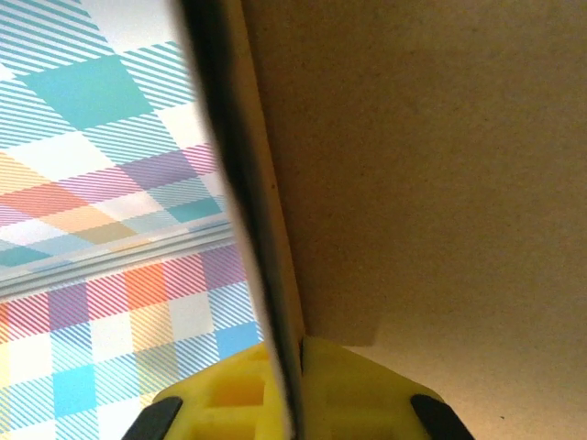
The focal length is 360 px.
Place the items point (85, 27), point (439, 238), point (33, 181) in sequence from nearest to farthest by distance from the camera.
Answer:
point (439, 238) < point (85, 27) < point (33, 181)

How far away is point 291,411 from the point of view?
59 mm

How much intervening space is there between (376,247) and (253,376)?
5.1 centimetres

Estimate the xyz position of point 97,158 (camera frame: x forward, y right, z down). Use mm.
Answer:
(450, -241, -79)

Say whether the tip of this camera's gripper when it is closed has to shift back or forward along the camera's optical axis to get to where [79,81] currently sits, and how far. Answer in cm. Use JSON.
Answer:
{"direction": "forward", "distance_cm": 23.7}

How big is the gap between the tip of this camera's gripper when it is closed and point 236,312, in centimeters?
69.6

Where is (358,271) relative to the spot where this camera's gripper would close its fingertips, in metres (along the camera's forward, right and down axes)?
(0.015, 0.019, -0.020)

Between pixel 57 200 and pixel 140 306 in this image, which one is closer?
pixel 57 200

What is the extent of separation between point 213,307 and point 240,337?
8.7 cm

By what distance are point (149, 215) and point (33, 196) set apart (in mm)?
189

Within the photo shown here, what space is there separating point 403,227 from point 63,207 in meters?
0.584

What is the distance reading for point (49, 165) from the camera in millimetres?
438

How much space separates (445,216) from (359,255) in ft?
0.085

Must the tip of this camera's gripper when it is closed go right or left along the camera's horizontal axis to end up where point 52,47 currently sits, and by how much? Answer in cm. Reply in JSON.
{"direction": "left", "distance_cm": 19.4}

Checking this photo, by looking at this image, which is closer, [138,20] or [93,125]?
[138,20]

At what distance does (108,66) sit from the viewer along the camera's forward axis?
0.323 m

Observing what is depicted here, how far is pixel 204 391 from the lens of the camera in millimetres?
65

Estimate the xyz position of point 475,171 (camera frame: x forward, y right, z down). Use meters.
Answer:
(0.091, 0.047, -0.013)

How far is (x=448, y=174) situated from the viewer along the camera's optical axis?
0.301ft

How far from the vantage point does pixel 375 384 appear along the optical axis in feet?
0.222

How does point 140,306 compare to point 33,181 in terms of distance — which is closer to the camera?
point 33,181

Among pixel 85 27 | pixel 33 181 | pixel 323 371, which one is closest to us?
pixel 323 371

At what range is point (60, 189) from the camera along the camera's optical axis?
495 mm

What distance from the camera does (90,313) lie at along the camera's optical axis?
772 millimetres

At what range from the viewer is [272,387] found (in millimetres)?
66

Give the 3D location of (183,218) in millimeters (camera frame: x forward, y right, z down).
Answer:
(706, -206, -5)

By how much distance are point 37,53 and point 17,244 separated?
0.458 metres
